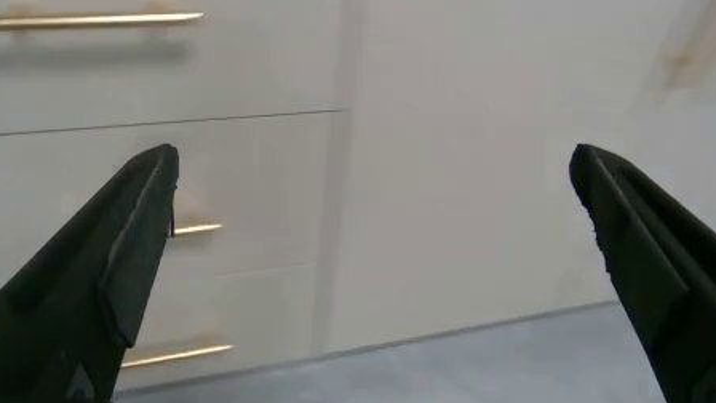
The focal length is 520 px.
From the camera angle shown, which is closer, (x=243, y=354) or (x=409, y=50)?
(x=409, y=50)

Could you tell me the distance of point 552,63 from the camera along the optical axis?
0.589 metres

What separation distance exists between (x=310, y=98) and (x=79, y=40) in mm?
213

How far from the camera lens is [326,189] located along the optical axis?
61.1cm

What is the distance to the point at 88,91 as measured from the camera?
17.50 inches

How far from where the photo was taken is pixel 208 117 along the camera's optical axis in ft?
1.636

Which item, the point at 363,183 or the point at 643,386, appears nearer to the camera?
the point at 363,183

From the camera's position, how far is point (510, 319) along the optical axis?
100.0 centimetres

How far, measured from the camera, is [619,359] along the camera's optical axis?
3.272ft

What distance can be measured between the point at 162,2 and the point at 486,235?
543 mm

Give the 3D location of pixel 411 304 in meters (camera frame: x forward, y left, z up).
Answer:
(0.847, -0.085, -0.163)

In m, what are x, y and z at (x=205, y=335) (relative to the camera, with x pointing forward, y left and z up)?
(0.726, 0.210, -0.183)

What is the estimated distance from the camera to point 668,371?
0.093m

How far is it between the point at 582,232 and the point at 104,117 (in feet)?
2.354

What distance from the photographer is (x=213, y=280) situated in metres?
0.656

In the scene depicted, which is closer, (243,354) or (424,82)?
(424,82)

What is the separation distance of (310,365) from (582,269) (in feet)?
1.655

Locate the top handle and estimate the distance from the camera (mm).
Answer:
(82, 23), 395 mm
